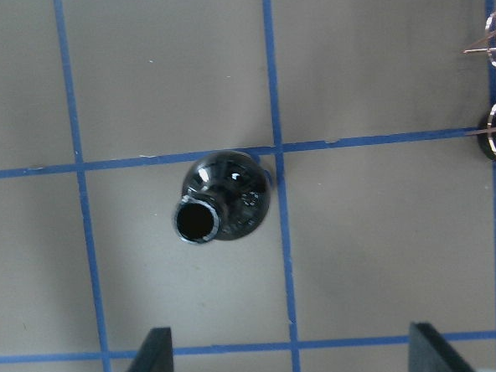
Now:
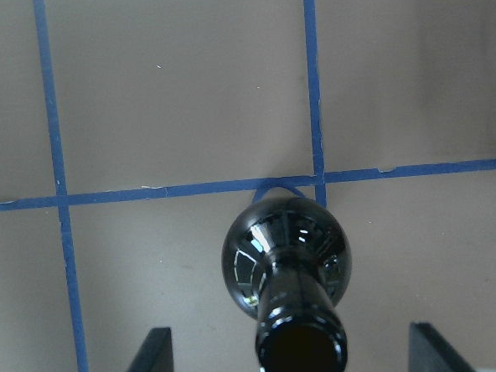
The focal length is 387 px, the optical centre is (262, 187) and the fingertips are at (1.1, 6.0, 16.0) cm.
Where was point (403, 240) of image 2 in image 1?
[346, 198]
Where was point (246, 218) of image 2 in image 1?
[198, 164]
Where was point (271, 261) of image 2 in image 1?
[205, 187]
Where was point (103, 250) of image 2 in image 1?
[111, 206]
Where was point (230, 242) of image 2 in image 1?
[185, 183]
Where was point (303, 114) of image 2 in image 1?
[264, 97]
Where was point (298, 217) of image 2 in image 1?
[235, 165]
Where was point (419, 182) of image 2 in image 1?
[359, 151]
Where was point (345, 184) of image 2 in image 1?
[299, 153]
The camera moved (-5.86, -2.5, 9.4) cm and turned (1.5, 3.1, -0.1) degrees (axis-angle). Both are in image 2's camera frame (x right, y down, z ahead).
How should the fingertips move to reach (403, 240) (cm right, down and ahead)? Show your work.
In image 1: (346, 198)
Lens distortion: small
Corrected for the turn = (346, 198) rotated by (-1.5, -3.1, 0.1) degrees = (324, 208)
Shift in x = 324 - 403 = -79 px
Pixels from centre = 324 - 262 = 62 px
Depth = (focal length × move right - pixels from centre × move ahead) / shift = (387 × (-5.86) - 62 × 9.4) / (-79) = (-2267.82 - 582.8) / (-79) = -2850.62 / (-79) = 36.1 cm
Right of the camera = (x - centre x) × depth / focal length = (403 - 262) × 36.1 / 387 = 13.2 cm
Down from the camera = (y - centre y) × depth / focal length = (240 - 187) × 36.1 / 387 = 4.9 cm
Offset = (right, down, depth) - fingertips = (13.2, 4.9, 36.1) - (1.1, 6.0, 16.0) = (12.1, -1.1, 20.1) cm
Between the fingers? no
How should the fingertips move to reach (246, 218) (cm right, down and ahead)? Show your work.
In image 1: (198, 164)
Lens distortion: small
Corrected for the turn = (198, 164) rotated by (-1.5, -3.1, 0.1) degrees = (176, 174)
Shift in x = 176 - 246 = -70 px
Pixels from centre = 176 - 262 = -86 px
Depth = (focal length × move right - pixels from centre × move ahead) / shift = (387 × (-5.86) - (-86) × 9.4) / (-70) = (-2267.82 - (-808.4)) / (-70) = -1459.42 / (-70) = 20.8 cm
Right of the camera = (x - centre x) × depth / focal length = (246 - 262) × 20.8 / 387 = -0.9 cm
Down from the camera = (y - centre y) × depth / focal length = (218 - 187) × 20.8 / 387 = 1.7 cm
Offset = (right, down, depth) - fingertips = (-0.9, 1.7, 20.8) - (1.1, 6.0, 16.0) = (-2.0, -4.3, 4.8) cm
Between the fingers? no
